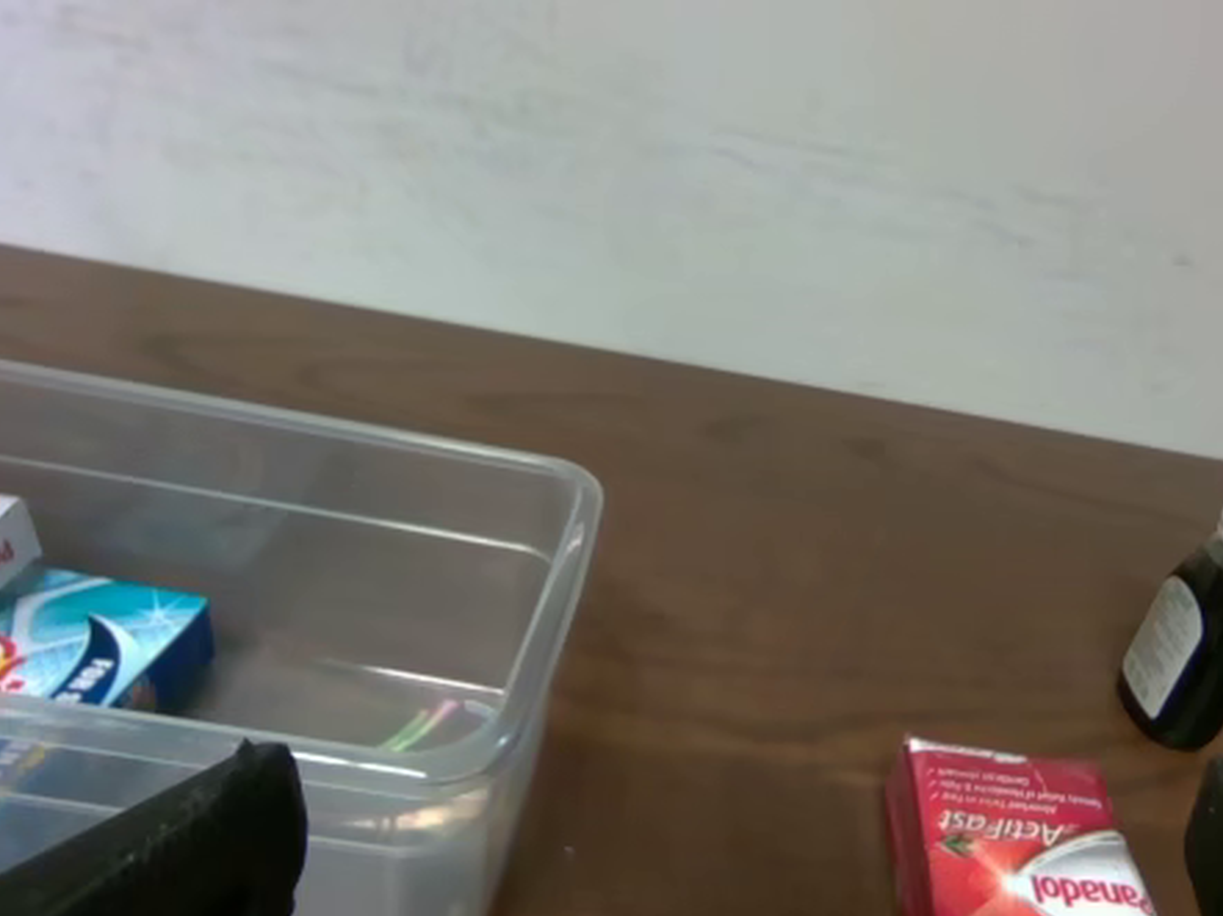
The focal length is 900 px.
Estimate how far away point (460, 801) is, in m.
0.184
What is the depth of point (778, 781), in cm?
31.7
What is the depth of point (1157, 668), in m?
0.363
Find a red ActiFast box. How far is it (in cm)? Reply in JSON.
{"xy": [1025, 903], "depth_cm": 24.8}
